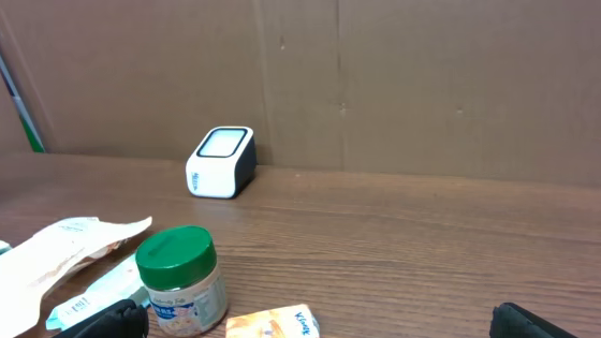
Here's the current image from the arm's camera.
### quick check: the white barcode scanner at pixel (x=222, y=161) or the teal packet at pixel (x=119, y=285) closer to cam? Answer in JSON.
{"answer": "teal packet"}

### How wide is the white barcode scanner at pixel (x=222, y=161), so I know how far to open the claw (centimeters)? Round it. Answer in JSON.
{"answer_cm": 11}

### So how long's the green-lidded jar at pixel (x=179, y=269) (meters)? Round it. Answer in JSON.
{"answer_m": 0.10}

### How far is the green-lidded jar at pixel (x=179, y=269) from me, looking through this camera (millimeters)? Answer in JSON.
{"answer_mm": 288}

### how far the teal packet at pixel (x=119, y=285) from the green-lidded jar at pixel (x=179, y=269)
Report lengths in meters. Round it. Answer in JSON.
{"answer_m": 0.12}

